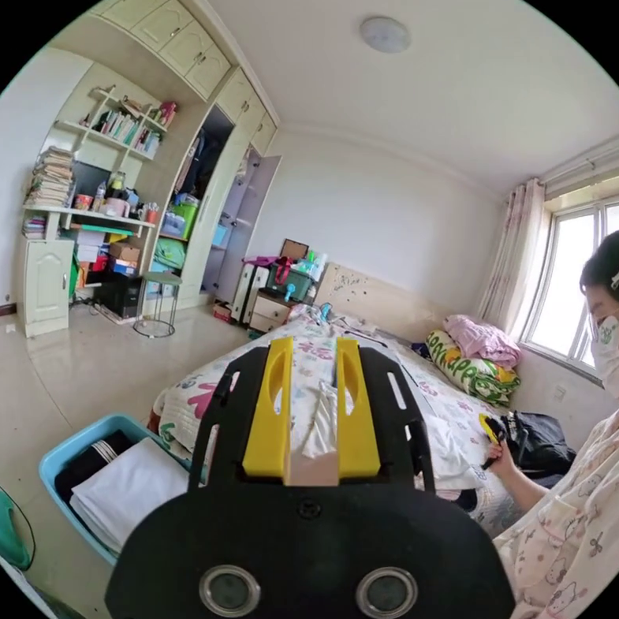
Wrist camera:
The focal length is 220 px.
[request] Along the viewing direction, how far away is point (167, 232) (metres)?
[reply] 2.37 m
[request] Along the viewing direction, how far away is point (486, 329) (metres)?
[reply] 1.97 m
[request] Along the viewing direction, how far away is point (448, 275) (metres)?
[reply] 2.95 m
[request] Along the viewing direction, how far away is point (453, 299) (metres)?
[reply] 2.95 m
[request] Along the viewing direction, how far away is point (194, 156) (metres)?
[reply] 2.20 m
